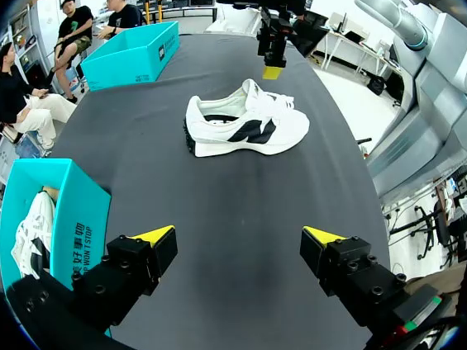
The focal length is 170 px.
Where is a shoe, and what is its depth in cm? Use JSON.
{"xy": [245, 120], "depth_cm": 31.7}
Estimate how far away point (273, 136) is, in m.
0.362
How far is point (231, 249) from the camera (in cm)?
27.4
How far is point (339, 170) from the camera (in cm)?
39.5
